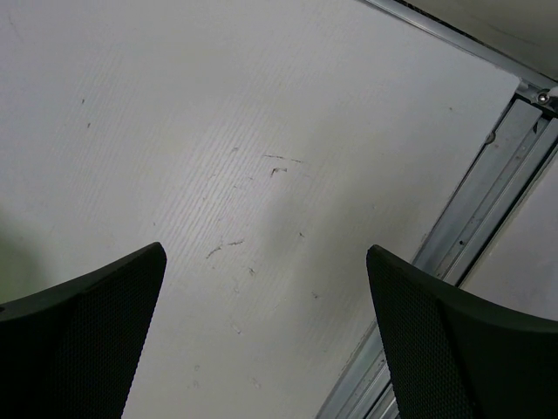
distance the point at (x=116, y=289) to the point at (x=439, y=398) (cm): 9.7
the point at (x=439, y=398) range from camera (cm): 8.2
the point at (x=394, y=316) observed depth (cm): 11.5
the point at (x=530, y=311) range from camera (cm): 24.3
the point at (x=406, y=111) distance to camera (cm): 25.7
sensor-to-point at (x=410, y=243) distance (cm): 26.1
